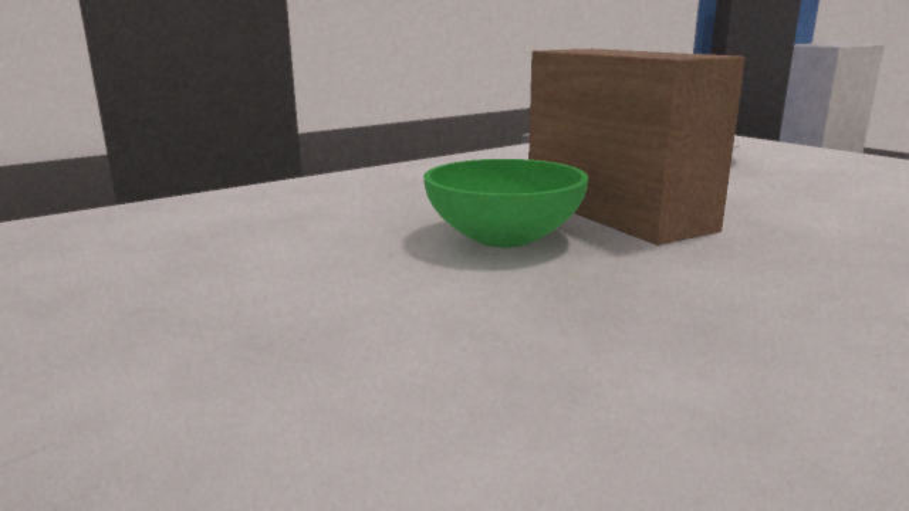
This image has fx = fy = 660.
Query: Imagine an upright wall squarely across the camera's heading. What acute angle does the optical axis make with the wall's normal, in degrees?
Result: 20 degrees
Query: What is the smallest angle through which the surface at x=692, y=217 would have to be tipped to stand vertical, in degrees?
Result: 0 degrees
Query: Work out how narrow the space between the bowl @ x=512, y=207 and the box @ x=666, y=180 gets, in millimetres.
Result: 20 millimetres
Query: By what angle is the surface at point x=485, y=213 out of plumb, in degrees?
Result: 20 degrees
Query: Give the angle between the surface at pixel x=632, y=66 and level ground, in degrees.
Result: 89 degrees
